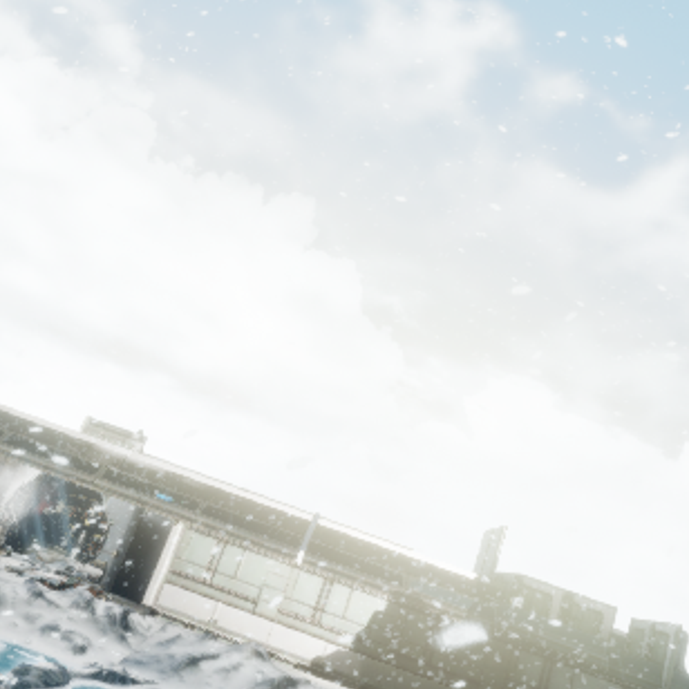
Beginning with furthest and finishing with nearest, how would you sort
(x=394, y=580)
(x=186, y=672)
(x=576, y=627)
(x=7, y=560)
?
(x=394, y=580) → (x=576, y=627) → (x=7, y=560) → (x=186, y=672)

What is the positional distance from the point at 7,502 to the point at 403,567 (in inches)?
523

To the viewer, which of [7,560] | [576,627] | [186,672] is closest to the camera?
[186,672]

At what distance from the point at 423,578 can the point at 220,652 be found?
8.16m

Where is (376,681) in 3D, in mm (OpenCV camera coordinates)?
(986, 10395, 21294)

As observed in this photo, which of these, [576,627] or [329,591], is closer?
[329,591]

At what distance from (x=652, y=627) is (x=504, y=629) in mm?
6249

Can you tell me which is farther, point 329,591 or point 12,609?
point 329,591

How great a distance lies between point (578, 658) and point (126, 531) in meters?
14.4

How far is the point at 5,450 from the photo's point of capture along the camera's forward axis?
931 inches

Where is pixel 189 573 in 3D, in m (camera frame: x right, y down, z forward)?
(-4.87, 7.37, 22.11)

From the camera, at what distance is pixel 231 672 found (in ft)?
58.4

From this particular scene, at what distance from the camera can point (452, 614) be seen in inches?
882

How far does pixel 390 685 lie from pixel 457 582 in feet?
15.4

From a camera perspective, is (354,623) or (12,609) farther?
(354,623)

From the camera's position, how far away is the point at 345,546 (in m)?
24.7

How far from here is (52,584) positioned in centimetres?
2045

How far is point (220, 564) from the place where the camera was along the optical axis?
22.2m

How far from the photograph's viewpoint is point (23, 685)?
42.2 feet

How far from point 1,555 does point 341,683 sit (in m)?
11.0

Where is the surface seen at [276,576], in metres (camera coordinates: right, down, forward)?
(-2.14, 7.46, 22.18)

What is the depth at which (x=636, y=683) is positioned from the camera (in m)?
21.8

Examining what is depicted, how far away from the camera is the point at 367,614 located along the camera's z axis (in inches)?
862
